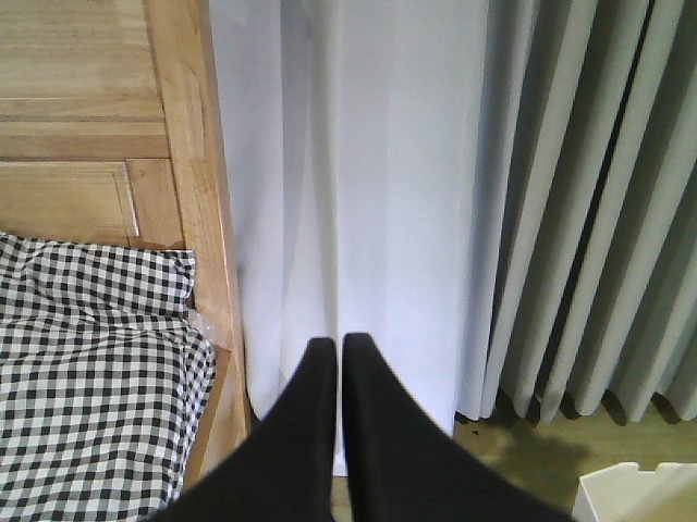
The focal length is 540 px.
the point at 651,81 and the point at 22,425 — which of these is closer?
the point at 22,425

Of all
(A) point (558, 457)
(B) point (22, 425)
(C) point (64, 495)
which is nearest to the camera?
(C) point (64, 495)

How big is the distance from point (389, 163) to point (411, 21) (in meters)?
0.215

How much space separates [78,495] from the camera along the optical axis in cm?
55.0

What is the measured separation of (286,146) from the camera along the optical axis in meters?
0.896

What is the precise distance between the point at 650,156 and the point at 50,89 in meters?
1.003

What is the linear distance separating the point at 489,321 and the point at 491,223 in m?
0.228

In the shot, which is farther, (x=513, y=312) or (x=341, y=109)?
(x=513, y=312)

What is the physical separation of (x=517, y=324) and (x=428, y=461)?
1.207m

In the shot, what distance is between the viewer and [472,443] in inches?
49.51

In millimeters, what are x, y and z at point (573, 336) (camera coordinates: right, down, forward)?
(499, 207, 1147)

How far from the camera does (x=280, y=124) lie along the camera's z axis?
880 millimetres

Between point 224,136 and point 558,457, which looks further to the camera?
point 558,457

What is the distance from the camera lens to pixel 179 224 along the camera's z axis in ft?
2.672

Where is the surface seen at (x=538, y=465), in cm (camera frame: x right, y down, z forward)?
(44.6, 50.4, 120.4)

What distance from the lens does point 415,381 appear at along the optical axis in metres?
1.023

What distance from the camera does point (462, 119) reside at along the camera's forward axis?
841 millimetres

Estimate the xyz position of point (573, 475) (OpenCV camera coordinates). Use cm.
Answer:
(51.4, 51.7, 118.4)

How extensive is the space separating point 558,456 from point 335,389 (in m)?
1.322

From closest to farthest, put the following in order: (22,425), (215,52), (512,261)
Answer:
1. (22,425)
2. (215,52)
3. (512,261)

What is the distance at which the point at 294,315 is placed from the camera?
97.5cm

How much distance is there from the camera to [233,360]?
92.3cm

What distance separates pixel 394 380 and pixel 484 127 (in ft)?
2.960
